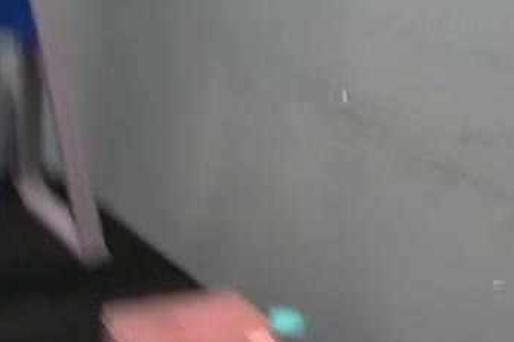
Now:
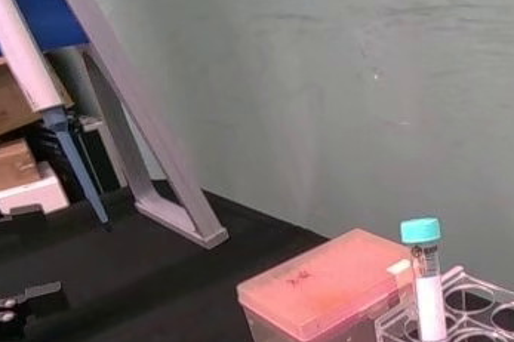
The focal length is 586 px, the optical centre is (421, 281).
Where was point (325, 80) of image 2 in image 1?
[247, 140]
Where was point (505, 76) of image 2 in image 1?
[403, 198]
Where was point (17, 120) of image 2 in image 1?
out of view
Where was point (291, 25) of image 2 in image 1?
[232, 82]
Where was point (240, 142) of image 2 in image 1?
[144, 161]
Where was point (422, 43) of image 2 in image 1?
[343, 145]
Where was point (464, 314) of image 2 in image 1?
out of view
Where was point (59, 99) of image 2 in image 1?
out of view
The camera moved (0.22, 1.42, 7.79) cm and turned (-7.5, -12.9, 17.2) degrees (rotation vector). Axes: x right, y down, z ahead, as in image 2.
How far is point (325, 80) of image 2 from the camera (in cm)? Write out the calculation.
Match in image 1: (247, 140)
Lens distortion: small
Corrected for the turn = (247, 140) rotated by (7.5, 12.9, -17.2) degrees = (334, 104)
Parallax in y = 104 − 80 = 24 px
Pixels from centre = 104 − 281 = -177 px
Depth = (focal length × move down − pixels from centre × move ahead) ÷ parallax = (586 × 1.42 − (-177) × 7.79) ÷ 24 = (832.12 − (-1378.83)) ÷ 24 = 2210.95 ÷ 24 = 92.1 cm
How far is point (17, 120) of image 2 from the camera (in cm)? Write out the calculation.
Match in image 1: out of view, so can't triangulate
Estimated depth ≈ 154.9 cm
